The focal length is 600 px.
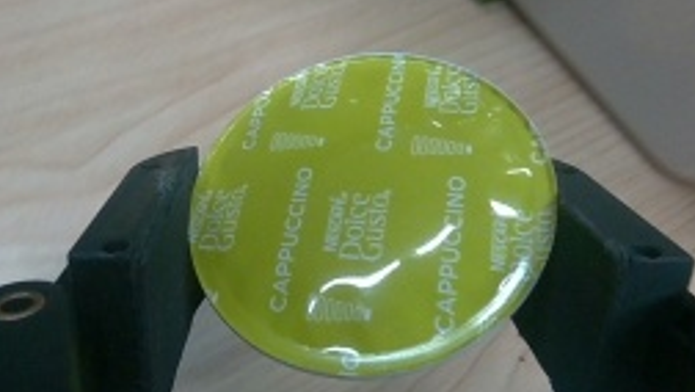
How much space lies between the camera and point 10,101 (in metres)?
0.188

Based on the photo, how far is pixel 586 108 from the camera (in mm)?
222

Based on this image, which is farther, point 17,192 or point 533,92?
point 533,92

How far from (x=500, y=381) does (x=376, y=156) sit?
0.106 m

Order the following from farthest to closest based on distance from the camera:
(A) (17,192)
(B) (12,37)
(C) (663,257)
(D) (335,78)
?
(B) (12,37) → (A) (17,192) → (D) (335,78) → (C) (663,257)

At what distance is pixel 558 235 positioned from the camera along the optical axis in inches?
3.50

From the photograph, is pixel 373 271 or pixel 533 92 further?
pixel 533 92

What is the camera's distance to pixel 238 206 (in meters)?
0.088

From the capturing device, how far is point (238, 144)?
0.303ft

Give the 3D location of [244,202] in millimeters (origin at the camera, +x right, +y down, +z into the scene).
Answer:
(-15, 1, 88)

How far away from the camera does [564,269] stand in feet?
0.286

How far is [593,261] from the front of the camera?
0.080 metres

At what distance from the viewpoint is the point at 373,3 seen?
0.233 m

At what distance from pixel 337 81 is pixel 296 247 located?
1.11 inches

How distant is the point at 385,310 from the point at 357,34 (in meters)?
0.164

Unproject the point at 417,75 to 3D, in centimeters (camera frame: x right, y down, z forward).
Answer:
(1.1, -1.9, 9.4)

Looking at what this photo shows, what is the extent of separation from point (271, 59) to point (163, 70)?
0.125 feet
